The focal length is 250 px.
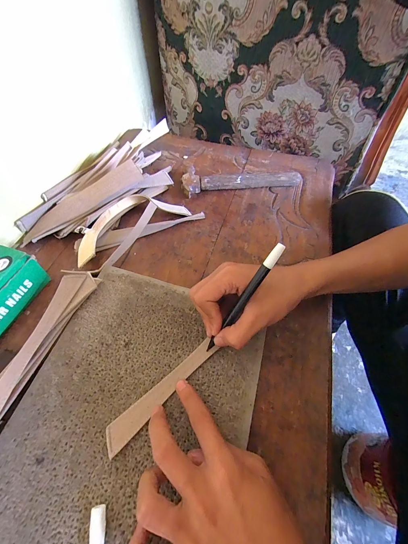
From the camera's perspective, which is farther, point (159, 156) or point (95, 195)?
point (159, 156)

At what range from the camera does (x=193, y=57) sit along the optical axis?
46.4 cm

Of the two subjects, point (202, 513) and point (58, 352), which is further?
point (58, 352)

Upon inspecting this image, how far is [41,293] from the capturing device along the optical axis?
32.8 centimetres

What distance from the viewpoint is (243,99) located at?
47.9 cm

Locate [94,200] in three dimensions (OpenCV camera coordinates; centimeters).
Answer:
(-16.9, -11.2, 37.8)

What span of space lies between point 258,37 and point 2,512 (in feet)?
2.181

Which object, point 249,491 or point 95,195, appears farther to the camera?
point 95,195

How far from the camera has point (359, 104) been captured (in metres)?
0.413

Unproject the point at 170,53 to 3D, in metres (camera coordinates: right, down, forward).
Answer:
(-0.069, -0.456, 0.494)

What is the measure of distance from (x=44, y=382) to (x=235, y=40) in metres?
0.578

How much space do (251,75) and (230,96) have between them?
0.056m

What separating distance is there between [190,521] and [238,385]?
0.105 m

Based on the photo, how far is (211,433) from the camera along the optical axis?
0.677 ft

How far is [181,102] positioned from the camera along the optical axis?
1.837 ft

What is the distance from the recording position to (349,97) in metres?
0.410

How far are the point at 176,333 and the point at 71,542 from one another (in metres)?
0.174

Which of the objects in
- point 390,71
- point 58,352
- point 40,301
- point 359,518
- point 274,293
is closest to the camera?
point 274,293

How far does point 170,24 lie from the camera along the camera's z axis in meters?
0.446

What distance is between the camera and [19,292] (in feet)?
0.980

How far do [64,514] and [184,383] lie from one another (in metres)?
0.129

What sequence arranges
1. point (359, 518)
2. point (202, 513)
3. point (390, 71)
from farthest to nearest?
1. point (359, 518)
2. point (390, 71)
3. point (202, 513)

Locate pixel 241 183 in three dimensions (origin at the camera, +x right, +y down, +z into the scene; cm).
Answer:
(6.6, -15.7, 42.9)
